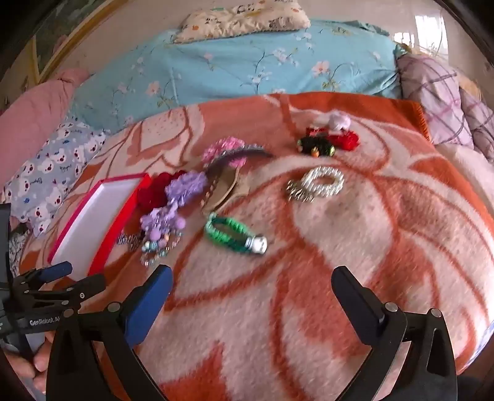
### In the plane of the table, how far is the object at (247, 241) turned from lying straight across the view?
35°

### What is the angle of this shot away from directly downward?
52°

